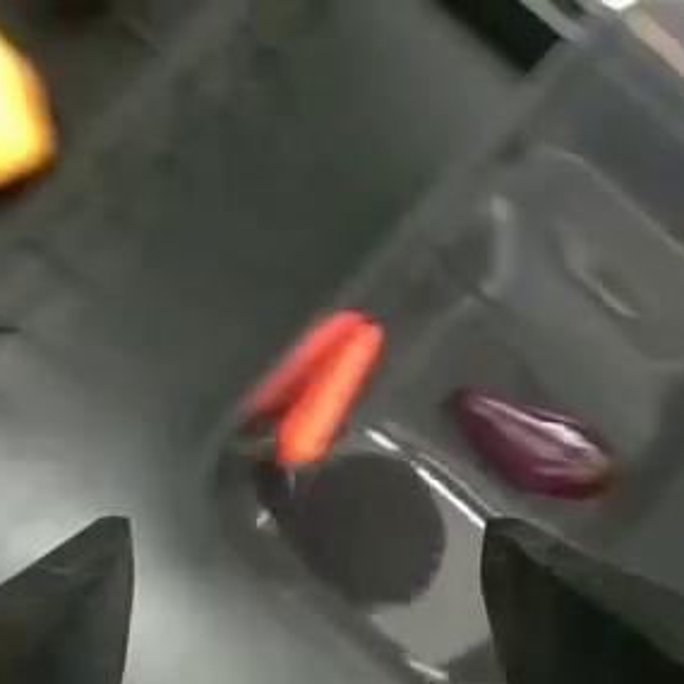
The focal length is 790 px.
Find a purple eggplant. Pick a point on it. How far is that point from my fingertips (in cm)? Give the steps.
Where the fingertips would meet: at (330, 562), depth ≈ 10.9 cm
Purple eggplant: at (536, 445), depth ≈ 26.6 cm
Forward = object depth − fingertip depth = 26.6 − 10.9 = 15.7 cm
Right of the fingertips ≈ 8.5 cm
Down from the fingertips ≈ -1.3 cm
Total distance = √(forward² + right² + down²) = √(15.7² + 8.5² + (-1.3)²) = 17.9 cm
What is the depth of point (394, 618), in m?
0.28
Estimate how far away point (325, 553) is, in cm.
28.4
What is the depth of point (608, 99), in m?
0.28
